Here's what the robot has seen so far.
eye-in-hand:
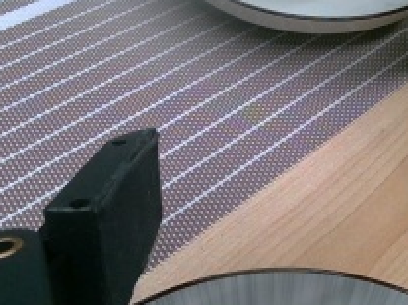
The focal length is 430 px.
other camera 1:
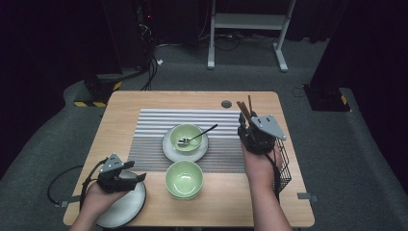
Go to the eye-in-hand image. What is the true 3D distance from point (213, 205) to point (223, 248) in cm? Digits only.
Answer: 2
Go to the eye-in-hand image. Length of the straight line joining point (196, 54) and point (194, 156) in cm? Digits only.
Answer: 6
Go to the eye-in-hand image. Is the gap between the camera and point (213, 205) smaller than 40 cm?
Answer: yes
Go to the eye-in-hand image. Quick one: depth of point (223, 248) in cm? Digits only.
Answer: 16
